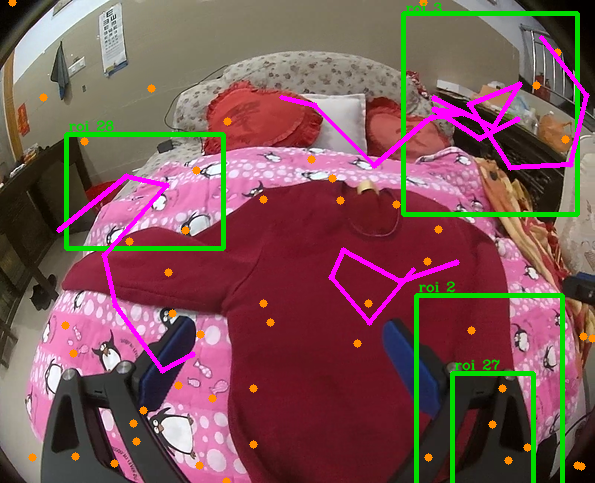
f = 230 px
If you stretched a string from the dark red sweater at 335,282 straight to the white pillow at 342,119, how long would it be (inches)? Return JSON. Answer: {"answer_in": 27.5}
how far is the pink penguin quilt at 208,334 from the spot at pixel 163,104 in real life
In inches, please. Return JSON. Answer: {"answer_in": 52.2}
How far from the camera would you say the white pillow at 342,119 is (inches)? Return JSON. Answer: {"answer_in": 27.5}
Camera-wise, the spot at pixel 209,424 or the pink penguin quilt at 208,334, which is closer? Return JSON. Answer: {"answer": "spot at pixel 209,424"}
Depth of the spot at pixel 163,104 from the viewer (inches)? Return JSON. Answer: {"answer_in": 37.0}
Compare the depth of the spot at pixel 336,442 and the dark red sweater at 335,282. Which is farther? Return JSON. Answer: {"answer": "dark red sweater at 335,282"}
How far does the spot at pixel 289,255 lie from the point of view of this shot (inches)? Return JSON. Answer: {"answer_in": 11.1}
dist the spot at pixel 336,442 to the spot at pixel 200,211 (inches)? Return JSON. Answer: {"answer_in": 13.4}
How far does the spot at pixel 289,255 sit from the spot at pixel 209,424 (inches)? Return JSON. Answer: {"answer_in": 8.4}
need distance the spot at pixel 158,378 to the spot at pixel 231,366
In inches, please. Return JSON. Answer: {"answer_in": 6.1}
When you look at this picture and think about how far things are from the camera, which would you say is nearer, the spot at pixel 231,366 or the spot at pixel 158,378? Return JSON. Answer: {"answer": "spot at pixel 158,378"}
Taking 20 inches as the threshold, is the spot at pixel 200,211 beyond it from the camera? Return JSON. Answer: {"answer": false}
